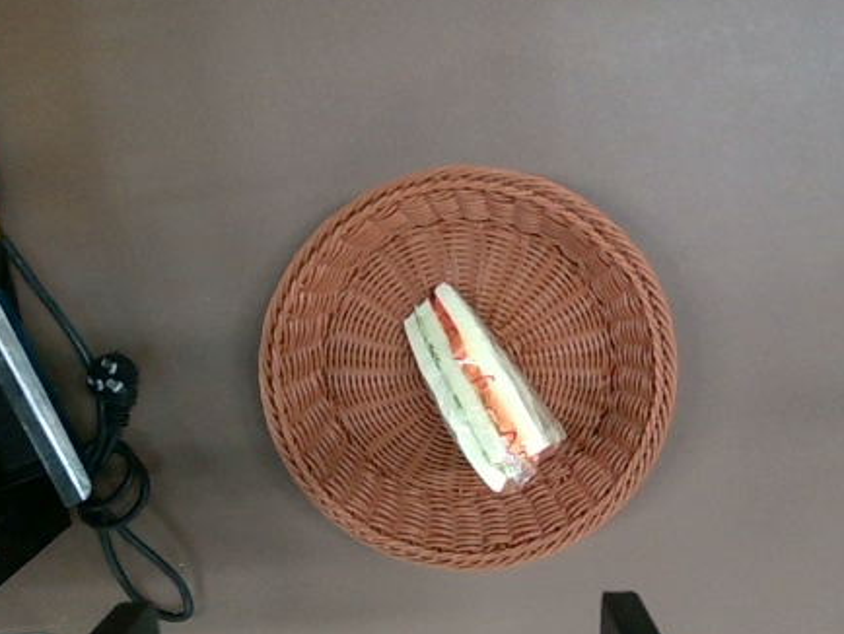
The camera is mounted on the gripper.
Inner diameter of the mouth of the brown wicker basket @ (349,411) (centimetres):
27 centimetres
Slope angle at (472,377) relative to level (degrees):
43°
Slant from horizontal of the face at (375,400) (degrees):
2°
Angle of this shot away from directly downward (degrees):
12°
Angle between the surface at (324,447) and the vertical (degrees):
33°
